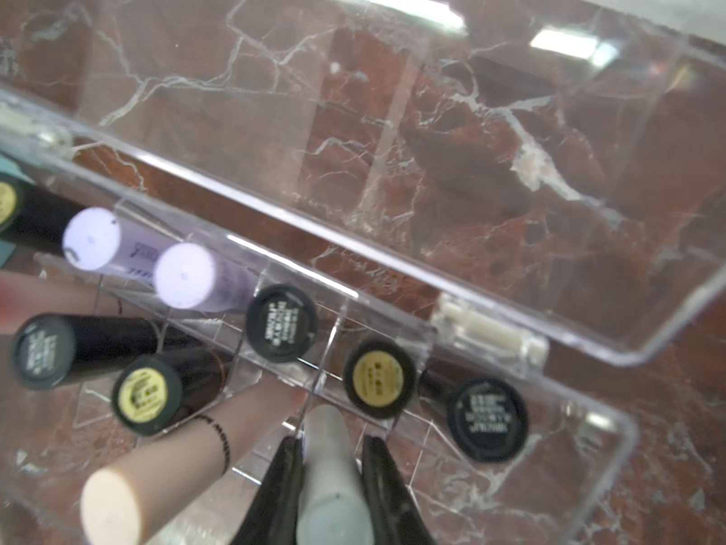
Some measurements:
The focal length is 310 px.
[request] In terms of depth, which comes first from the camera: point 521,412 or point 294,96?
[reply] point 521,412
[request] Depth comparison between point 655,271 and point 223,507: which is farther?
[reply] point 655,271
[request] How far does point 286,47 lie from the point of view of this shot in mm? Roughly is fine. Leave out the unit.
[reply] 182
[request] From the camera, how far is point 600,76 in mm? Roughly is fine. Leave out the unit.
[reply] 188
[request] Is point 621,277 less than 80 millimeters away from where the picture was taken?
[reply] no
